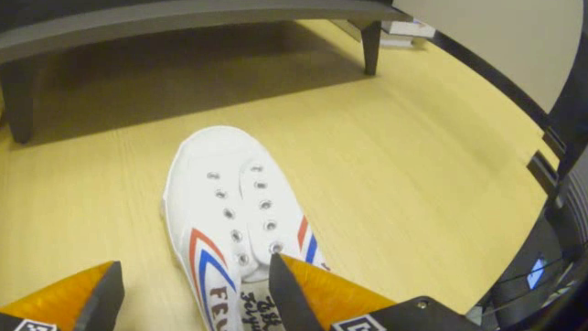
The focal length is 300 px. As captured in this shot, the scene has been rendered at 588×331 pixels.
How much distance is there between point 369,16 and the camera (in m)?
0.288

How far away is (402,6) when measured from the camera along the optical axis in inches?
12.54

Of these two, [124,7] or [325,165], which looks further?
[325,165]

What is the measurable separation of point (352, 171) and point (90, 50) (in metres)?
0.403

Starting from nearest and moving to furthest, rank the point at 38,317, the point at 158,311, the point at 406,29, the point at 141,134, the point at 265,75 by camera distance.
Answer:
1. the point at 38,317
2. the point at 158,311
3. the point at 141,134
4. the point at 265,75
5. the point at 406,29

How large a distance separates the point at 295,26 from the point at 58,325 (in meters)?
0.575

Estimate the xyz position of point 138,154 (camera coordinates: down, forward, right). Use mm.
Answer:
(-8, 235, -138)

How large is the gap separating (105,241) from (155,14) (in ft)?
0.661

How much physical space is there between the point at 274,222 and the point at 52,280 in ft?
0.543

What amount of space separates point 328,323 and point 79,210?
0.204 meters

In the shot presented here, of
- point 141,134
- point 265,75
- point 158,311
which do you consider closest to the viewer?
point 158,311

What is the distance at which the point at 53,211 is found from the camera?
0.174 metres

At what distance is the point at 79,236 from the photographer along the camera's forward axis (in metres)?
0.171

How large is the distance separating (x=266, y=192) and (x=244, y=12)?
16.1cm

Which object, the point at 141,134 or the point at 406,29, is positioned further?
the point at 406,29

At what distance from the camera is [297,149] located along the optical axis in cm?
28.3

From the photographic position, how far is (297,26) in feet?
1.640

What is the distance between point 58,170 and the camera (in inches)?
7.77

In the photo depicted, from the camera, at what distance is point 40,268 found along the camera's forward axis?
0.143 metres

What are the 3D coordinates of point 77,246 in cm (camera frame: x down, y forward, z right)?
(7.7, 16.6, -15.1)

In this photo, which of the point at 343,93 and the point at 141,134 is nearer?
the point at 141,134

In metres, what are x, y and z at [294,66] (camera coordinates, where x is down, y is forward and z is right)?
(-0.156, 0.392, 0.007)

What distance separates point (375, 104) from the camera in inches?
14.54
